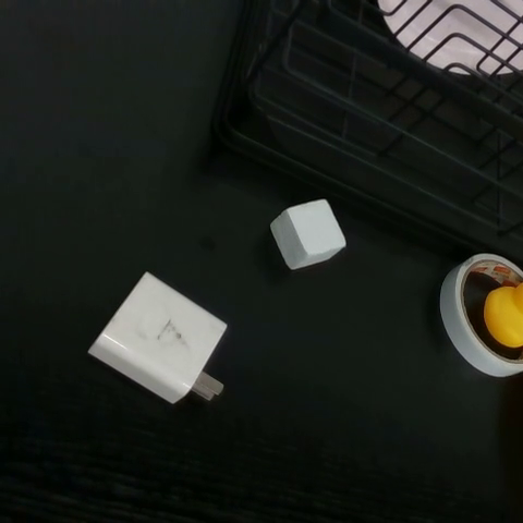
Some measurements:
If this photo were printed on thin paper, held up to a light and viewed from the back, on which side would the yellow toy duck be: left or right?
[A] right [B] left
[B]
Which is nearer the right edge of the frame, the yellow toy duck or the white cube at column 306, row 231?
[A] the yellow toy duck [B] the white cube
[A]
